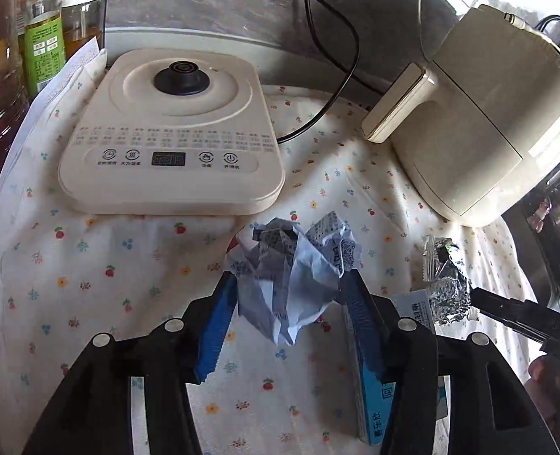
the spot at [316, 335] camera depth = 0.163 m
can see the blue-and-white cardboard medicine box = Yes
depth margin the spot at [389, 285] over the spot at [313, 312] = 0.084 m
